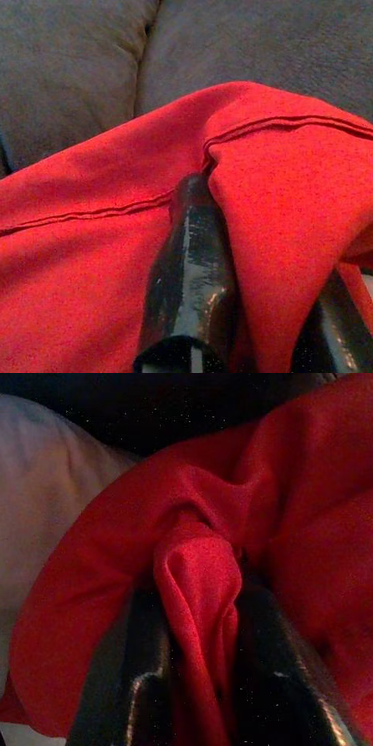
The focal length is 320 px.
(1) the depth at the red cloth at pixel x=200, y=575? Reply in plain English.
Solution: The depth is 2.6 inches.
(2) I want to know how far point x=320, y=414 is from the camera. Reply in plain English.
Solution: Close to 3.6 inches.
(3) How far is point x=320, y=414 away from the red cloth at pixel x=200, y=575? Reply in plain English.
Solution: ~2.5 inches
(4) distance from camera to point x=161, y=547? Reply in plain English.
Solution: Looks like 2.7 inches.
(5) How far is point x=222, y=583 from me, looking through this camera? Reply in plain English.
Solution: Roughly 2.7 inches from the viewpoint.
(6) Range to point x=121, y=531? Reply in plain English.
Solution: Roughly 3.6 inches.
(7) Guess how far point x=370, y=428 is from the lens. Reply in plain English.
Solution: Maybe 3.4 inches.
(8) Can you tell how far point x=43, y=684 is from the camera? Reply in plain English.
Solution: 4.1 inches.
